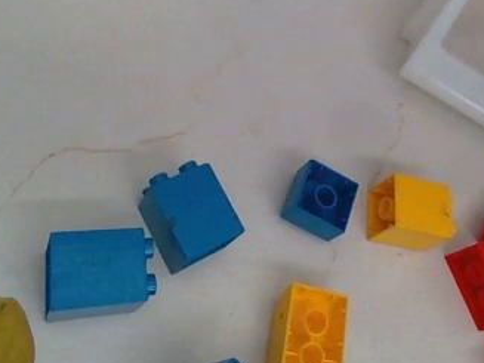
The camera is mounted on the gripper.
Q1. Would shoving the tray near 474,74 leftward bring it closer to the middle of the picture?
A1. yes

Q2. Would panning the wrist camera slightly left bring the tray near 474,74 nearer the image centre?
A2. no

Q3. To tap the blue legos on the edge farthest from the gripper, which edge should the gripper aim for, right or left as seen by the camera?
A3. left

